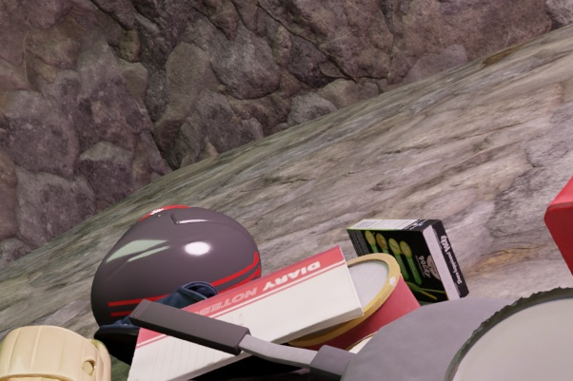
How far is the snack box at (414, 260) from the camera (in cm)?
90.5
